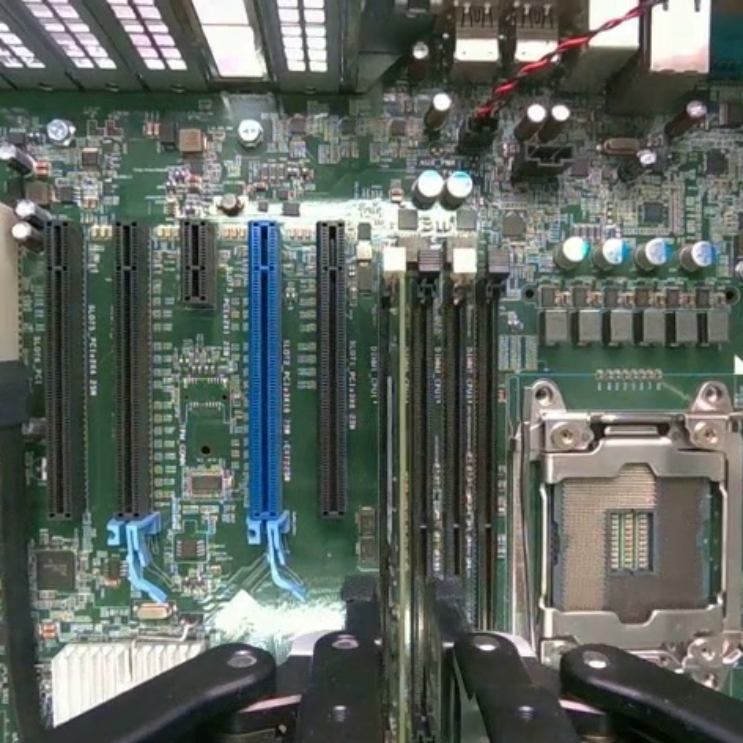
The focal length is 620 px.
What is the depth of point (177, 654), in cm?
18.9
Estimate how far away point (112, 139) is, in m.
0.192
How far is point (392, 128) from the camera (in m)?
0.195
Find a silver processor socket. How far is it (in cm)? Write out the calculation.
Location: (632, 534)
Endpoints: (523, 533), (742, 533)
Size in the image = 742 - 523 = 219 px
True size ≈ 7.2 cm
Distance = focal length × true size / size in the image = 620 × 7.2 / 219 = 20.4 cm
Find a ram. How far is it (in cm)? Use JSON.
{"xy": [406, 471], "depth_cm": 19.5}
